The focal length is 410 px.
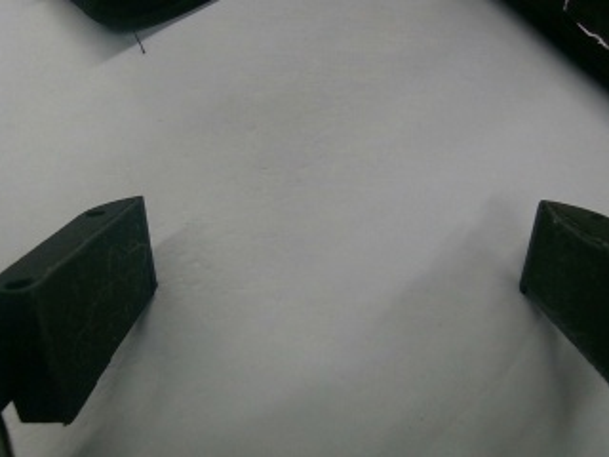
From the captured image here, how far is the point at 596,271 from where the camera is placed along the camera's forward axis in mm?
69

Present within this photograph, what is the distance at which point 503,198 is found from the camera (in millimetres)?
111

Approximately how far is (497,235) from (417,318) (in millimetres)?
32

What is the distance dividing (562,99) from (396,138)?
0.182 ft

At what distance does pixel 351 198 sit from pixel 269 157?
0.084 feet

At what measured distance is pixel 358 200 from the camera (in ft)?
0.361

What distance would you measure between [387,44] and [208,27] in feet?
0.192

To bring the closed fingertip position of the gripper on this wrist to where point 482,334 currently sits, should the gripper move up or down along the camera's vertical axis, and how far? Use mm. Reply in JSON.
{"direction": "down", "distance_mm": 23}

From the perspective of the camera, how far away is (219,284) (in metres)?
0.100

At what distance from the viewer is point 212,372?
0.092 meters

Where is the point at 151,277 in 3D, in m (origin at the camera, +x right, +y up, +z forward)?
(-0.036, -0.011, 0.098)

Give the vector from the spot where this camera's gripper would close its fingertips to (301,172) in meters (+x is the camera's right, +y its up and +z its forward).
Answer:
(-0.013, 0.017, 0.002)

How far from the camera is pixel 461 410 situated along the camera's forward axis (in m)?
0.089

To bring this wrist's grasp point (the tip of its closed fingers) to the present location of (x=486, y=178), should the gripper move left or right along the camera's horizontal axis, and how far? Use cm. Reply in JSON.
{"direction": "right", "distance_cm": 3.8}

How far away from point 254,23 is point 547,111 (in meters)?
0.097

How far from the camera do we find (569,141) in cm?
11.9

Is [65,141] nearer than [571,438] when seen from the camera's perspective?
No

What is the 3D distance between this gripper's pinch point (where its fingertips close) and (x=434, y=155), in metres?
0.034

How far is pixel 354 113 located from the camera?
0.400 feet

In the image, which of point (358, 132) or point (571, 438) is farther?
point (358, 132)

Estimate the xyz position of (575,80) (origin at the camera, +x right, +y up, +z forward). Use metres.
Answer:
(0.086, 0.047, 0.129)

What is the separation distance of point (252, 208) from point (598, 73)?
0.119 meters

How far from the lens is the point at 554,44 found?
0.135 metres

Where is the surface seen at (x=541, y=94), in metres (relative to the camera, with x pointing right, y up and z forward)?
(0.074, 0.042, 0.126)

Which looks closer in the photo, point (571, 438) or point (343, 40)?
point (571, 438)
